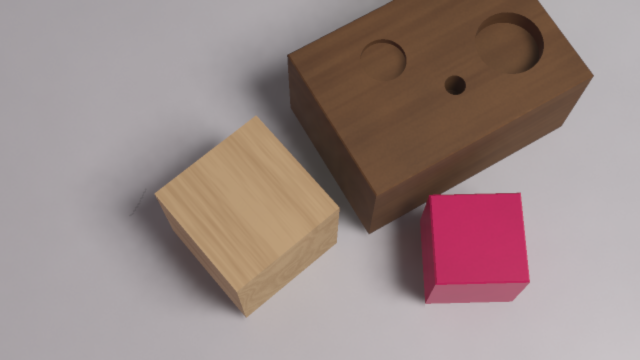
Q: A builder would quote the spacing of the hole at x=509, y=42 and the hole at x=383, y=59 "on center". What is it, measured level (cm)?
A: 4.7
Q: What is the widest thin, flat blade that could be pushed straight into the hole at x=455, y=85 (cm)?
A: 0.8
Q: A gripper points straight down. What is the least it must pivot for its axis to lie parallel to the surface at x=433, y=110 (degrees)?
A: 90
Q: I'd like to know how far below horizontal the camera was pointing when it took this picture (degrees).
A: 71
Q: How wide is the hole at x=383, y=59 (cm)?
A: 1.7
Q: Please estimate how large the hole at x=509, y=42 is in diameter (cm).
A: 2.6
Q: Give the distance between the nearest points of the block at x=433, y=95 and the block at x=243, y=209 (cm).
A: 1.3
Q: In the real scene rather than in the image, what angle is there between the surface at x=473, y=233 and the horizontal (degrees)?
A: 0
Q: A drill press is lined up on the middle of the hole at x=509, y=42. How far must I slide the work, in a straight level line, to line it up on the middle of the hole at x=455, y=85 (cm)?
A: 2.7
